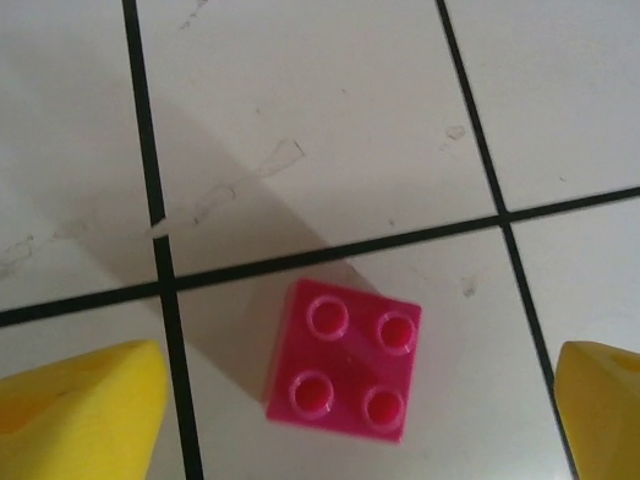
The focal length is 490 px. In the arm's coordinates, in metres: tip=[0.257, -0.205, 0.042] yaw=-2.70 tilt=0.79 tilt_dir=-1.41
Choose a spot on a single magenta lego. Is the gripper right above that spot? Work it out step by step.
Single magenta lego: at (345, 361)
Spot straight below the gripper: (341, 361)
Offset right in the picture ≈ 0.001 m
Offset up in the picture ≈ 0.000 m
Picture right, in the arm's axes = (cos(yaw), sin(yaw)) = (cos(-2.70), sin(-2.70)) = (-0.904, -0.427)
Picture up, in the arm's axes = (-sin(yaw), cos(yaw)) = (0.427, -0.904)
Move = offset right · picture right + offset up · picture up = 0.001 · (-0.904, -0.427) + 0.000 · (0.427, -0.904) = (-0.001, 0.000) m
Goal = tip + move = (0.257, -0.205) + (-0.001, 0.000) = (0.256, -0.205) m
Length of the move = √((-0.001)² + 0.000²) = 0.001 m
Lined up (within 0.02 m)? 0.001 < 0.02, so yes
